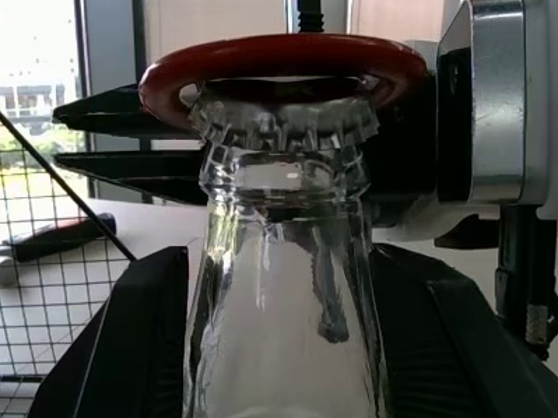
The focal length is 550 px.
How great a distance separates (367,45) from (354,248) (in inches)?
1.40

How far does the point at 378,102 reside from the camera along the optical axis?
0.315 feet

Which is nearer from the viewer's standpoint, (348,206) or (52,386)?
(52,386)

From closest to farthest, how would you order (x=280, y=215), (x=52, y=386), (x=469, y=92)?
(x=52, y=386), (x=280, y=215), (x=469, y=92)

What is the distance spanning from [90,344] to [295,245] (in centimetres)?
3.6

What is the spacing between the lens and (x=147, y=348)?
7.3 cm

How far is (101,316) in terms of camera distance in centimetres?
8.2

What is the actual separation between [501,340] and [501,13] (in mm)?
83

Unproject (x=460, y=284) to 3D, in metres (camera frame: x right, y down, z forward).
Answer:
(0.027, 0.011, 0.085)

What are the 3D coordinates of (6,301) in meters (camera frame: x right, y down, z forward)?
(-0.214, 0.073, 0.417)

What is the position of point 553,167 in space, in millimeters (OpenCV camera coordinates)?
(59, -9, 127)

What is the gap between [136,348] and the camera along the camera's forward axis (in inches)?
2.82

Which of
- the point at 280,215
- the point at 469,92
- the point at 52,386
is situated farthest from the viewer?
the point at 469,92

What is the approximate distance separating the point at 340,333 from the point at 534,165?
6.7 centimetres

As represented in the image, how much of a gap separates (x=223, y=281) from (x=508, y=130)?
75 millimetres

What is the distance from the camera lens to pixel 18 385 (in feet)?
0.991

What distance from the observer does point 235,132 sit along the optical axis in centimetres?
8.9

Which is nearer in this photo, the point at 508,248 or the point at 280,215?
the point at 280,215

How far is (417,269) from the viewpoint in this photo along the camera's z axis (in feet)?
0.304

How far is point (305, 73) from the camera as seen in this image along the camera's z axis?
7.3cm

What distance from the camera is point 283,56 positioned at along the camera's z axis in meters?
0.069
